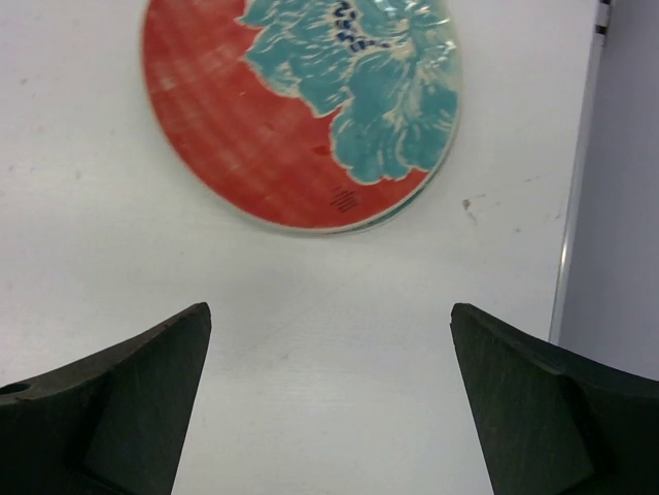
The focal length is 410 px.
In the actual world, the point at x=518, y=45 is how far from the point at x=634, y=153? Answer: 0.143 meters
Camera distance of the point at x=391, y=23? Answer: 0.290 meters
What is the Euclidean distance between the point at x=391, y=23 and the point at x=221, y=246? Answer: 0.209 meters
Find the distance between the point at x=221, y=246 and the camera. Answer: 0.319 meters
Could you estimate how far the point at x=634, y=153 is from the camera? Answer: 0.362 meters
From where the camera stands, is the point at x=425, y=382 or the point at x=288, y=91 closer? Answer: the point at x=288, y=91
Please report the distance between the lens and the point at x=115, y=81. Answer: 0.297 meters
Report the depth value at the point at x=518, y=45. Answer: 0.360 meters
